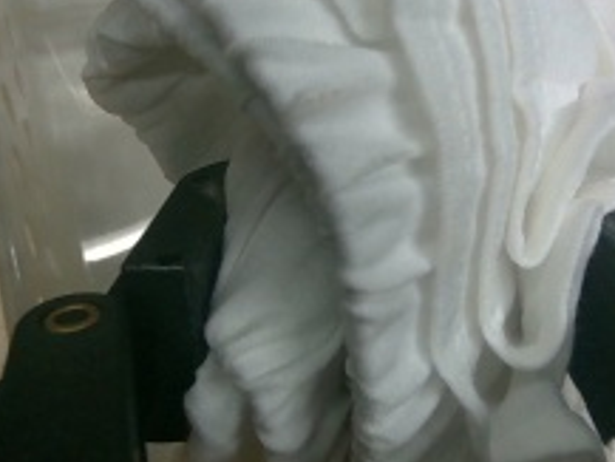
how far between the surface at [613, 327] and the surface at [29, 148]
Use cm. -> About 14.4 cm
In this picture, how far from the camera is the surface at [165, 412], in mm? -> About 76 mm
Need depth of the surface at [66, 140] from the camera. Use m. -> About 0.166 m
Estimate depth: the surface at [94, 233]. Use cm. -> About 15.9 cm
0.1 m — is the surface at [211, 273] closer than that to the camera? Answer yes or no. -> Yes
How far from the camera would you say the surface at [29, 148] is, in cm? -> About 16.1 cm
